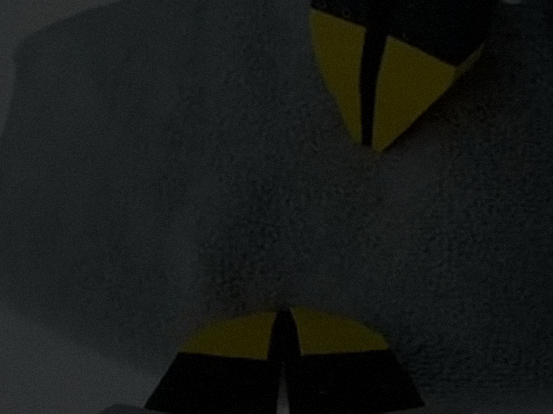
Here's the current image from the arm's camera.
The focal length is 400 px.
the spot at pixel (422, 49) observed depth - 9.3cm
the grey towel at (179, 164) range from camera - 15.8cm
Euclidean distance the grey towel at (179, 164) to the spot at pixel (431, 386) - 12.3cm
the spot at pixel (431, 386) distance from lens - 10.6cm
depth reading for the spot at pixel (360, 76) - 11.4cm
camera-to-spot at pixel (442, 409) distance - 6.5cm
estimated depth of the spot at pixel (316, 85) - 14.5cm
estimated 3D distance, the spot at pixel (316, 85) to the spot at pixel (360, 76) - 3.4cm
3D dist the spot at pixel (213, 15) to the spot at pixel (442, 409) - 18.7cm
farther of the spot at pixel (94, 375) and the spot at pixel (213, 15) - the spot at pixel (213, 15)
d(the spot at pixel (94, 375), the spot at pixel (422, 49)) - 17.7cm
